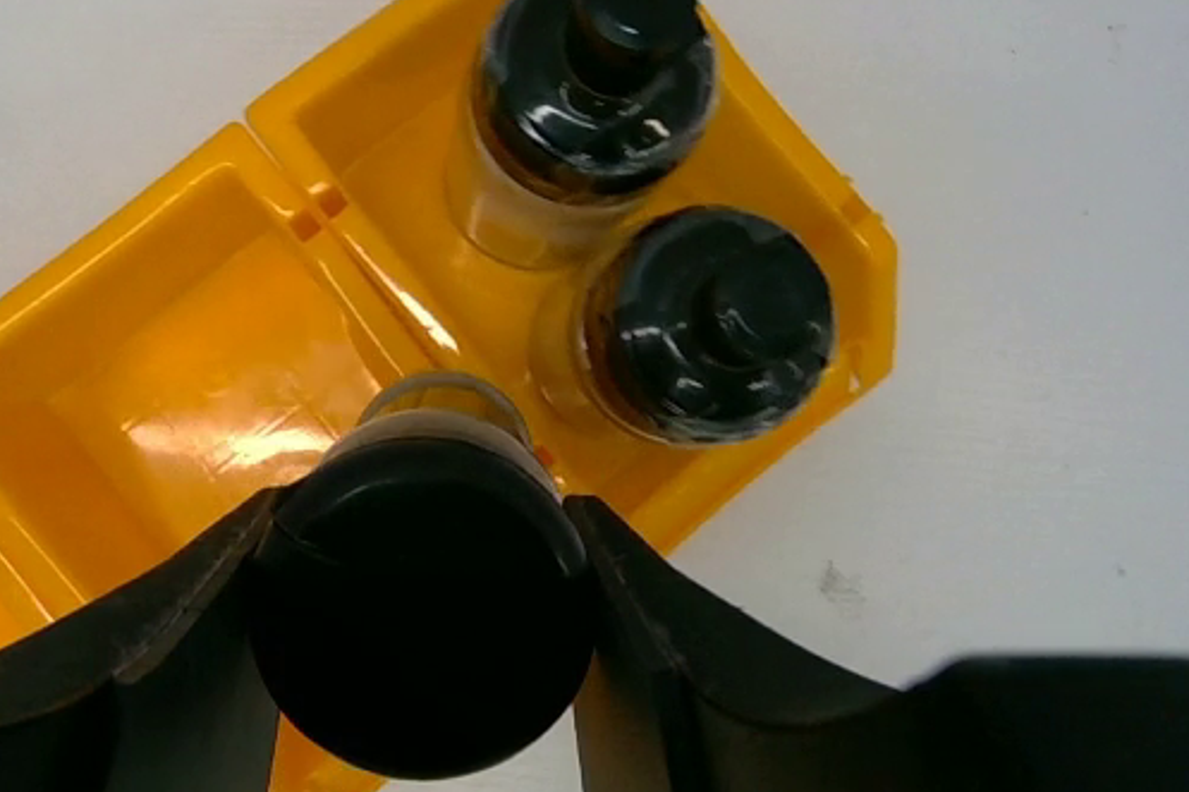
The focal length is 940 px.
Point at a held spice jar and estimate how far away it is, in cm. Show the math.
Position in the image: (419, 628)
Edge pixels: (260, 670), (564, 513)
Apparent span = sqrt((564 - 260)^2 + (670 - 513)^2) = 342 px
Actual span ≈ 4.0 cm
Distance = focal length * actual span / apparent span = 940 * 4.0 / 342 = 11.0 cm
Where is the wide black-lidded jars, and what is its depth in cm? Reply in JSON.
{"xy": [704, 321], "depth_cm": 20.5}
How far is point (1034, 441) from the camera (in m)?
0.341
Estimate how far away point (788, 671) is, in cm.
7.7
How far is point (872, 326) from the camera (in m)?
0.281
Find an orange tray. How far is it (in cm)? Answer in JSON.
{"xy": [70, 364], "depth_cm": 30.2}
